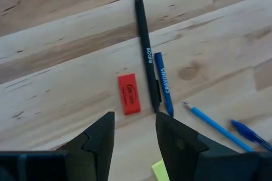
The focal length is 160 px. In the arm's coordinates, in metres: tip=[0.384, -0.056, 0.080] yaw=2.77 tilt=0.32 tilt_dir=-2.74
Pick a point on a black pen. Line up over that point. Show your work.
Black pen: pixel (144, 50)
Going straight down, the gripper lands at: (114, 99)
Error right in the image ≈ 0.036 m
Error up in the image ≈ 0.057 m
Image right, in the arm's axes = (cos(yaw), sin(yaw)) = (cos(2.77), sin(2.77)) = (-0.932, 0.363)
Image up, in the arm's axes = (-sin(yaw), cos(yaw)) = (-0.363, -0.932)
Move = error right × image right + error up × image up = 0.036 × (-0.932, 0.363) + 0.057 × (-0.363, -0.932) = (-0.054, -0.040) m
Goal = tip + move = (0.384, -0.056) + (-0.054, -0.040) = (0.330, -0.096) m
Distance to move = √((-0.054)² + (-0.040)²) = 0.067 m
Already lined up (within 0.02 m)? 0.067 ≥ 0.02, so no
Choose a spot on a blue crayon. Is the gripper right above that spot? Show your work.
Blue crayon: pixel (163, 83)
Going straight down, the gripper lands at: (114, 99)
Error right in the image ≈ 0.061 m
Error up in the image ≈ 0.016 m
Image right, in the arm's axes = (cos(yaw), sin(yaw)) = (cos(2.77), sin(2.77)) = (-0.932, 0.363)
Image up, in the arm's axes = (-sin(yaw), cos(yaw)) = (-0.363, -0.932)
Move = error right × image right + error up × image up = 0.061 × (-0.932, 0.363) + 0.016 × (-0.363, -0.932) = (-0.063, 0.007) m
Goal = tip + move = (0.384, -0.056) + (-0.063, 0.007) = (0.321, -0.049) m
Distance to move = √((-0.063)² + 0.007²) = 0.063 m
Lined up (within 0.02 m)? 0.063 ≥ 0.02, so no
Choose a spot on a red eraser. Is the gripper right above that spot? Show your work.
Red eraser: pixel (129, 94)
Going straight down, the gripper lands at: (114, 99)
Error right in the image ≈ 0.018 m
Error up in the image ≈ 0.005 m
Image right, in the arm's axes = (cos(yaw), sin(yaw)) = (cos(2.77), sin(2.77)) = (-0.932, 0.363)
Image up, in the arm's axes = (-sin(yaw), cos(yaw)) = (-0.363, -0.932)
Move = error right × image right + error up × image up = 0.018 × (-0.932, 0.363) + 0.005 × (-0.363, -0.932) = (-0.019, 0.002) m
Goal = tip + move = (0.384, -0.056) + (-0.019, 0.002) = (0.365, -0.054) m
Distance to move = √((-0.019)² + 0.002²) = 0.019 m
Lined up (within 0.02 m)? 0.019 < 0.02, so yes
